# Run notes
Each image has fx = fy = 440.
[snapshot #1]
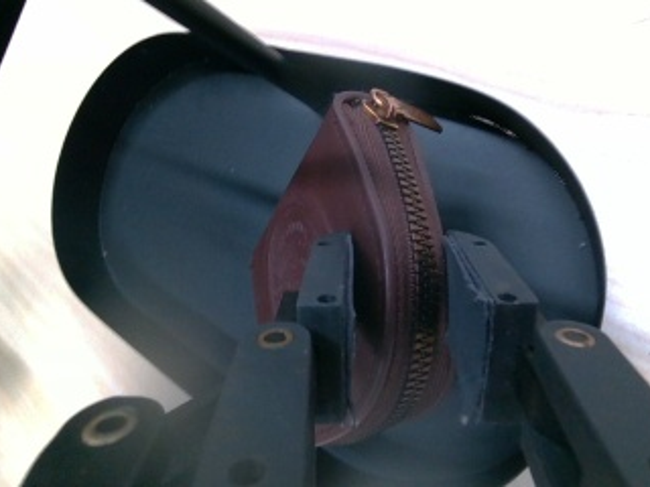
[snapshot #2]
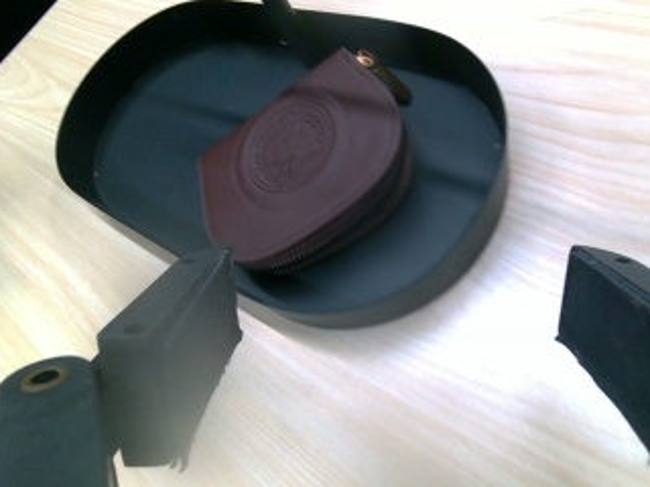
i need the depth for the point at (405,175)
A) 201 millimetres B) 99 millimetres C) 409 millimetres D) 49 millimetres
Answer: A)
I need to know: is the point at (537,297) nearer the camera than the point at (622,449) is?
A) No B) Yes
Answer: A)
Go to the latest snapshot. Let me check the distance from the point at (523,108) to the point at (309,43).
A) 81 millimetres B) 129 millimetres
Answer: B)
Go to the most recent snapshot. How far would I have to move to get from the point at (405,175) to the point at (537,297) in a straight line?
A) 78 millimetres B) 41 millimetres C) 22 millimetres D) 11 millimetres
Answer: A)
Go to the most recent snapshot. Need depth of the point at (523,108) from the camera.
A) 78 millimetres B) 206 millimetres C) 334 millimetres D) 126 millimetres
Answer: B)
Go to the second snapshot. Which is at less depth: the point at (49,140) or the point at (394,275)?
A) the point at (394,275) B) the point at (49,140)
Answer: A)
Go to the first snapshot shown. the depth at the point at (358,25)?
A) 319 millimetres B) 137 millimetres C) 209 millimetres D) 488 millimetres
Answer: C)
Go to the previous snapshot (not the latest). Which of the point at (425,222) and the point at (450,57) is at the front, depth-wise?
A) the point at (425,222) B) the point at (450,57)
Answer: A)
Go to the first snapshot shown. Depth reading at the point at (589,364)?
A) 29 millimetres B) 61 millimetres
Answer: B)
